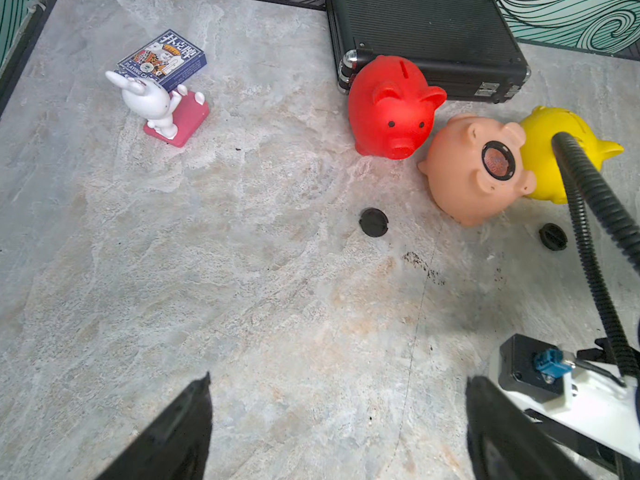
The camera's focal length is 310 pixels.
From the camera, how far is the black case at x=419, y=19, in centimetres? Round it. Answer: 46
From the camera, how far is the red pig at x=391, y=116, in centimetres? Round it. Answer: 35
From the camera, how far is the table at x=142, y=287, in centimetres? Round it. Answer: 31
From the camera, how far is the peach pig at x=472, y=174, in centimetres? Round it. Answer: 34
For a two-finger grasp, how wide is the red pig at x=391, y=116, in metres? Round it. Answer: 0.11
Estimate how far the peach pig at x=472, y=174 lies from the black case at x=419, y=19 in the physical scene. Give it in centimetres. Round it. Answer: 26
